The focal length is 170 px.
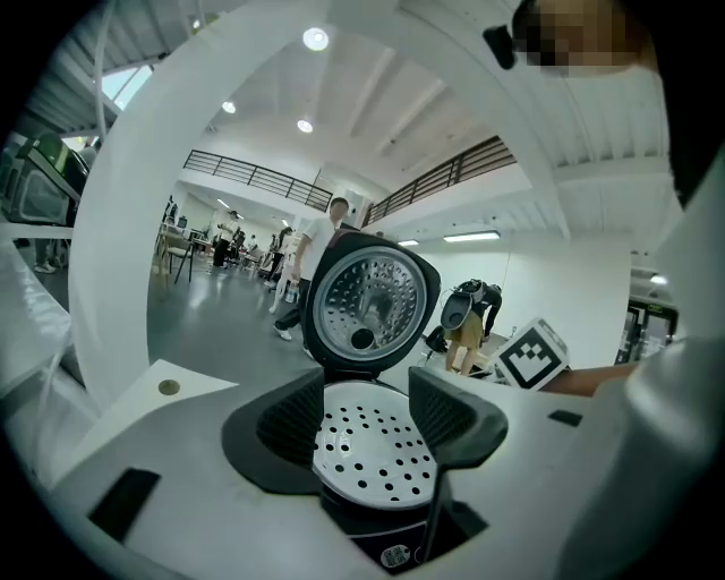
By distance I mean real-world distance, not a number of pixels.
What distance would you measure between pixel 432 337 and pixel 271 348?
9.527 feet

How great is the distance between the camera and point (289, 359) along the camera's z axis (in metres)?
1.558

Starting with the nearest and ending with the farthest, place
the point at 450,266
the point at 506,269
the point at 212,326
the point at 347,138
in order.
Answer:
the point at 212,326, the point at 506,269, the point at 450,266, the point at 347,138

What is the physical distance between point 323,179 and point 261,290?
14.849 feet

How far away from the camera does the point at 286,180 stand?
16.092ft

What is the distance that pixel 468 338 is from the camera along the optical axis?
5.564ft

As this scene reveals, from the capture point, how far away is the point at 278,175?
15.726ft

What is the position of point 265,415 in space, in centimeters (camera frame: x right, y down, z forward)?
(-3.4, 4.3, 4.5)

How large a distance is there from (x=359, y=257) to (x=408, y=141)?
622.6 cm

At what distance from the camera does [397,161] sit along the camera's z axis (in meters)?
5.387

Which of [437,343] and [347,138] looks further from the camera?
[347,138]

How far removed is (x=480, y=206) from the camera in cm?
211.5

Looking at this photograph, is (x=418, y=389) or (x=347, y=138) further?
(x=347, y=138)

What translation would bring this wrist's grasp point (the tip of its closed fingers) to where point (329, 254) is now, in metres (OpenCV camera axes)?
(-0.066, -0.105, 0.146)

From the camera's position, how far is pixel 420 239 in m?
4.558

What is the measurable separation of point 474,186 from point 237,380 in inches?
139.65

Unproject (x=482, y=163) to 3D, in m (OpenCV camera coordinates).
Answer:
(1.856, -2.001, 2.075)

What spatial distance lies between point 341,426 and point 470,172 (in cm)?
341.3

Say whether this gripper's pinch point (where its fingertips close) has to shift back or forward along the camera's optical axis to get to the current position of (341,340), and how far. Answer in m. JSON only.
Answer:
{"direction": "forward", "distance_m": 0.207}

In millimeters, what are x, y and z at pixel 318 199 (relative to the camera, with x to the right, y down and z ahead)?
(-1699, -3124, 5562)

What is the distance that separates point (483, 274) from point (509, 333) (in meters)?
1.225

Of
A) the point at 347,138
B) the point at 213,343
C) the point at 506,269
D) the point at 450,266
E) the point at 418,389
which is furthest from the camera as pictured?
the point at 347,138

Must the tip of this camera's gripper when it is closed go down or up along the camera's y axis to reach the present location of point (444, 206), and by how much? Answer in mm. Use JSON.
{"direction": "up", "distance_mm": 1445}

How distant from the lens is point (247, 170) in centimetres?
434.4

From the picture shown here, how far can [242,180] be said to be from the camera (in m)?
4.425

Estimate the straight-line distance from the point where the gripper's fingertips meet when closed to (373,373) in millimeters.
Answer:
276

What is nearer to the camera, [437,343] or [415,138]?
[437,343]
